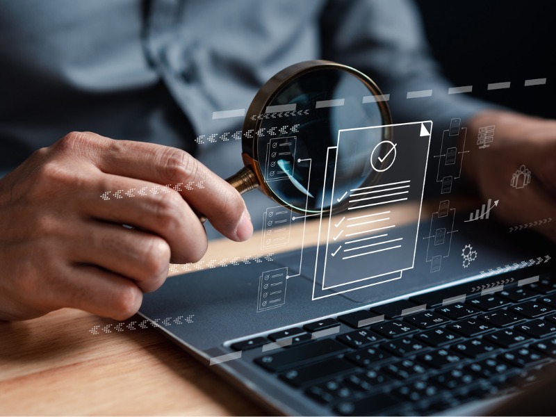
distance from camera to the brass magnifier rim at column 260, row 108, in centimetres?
42.0
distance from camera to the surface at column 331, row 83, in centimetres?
44.2
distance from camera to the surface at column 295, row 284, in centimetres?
45.5
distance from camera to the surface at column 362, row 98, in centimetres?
45.1
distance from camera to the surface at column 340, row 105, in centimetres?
44.5
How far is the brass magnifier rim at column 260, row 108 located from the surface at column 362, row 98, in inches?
2.4
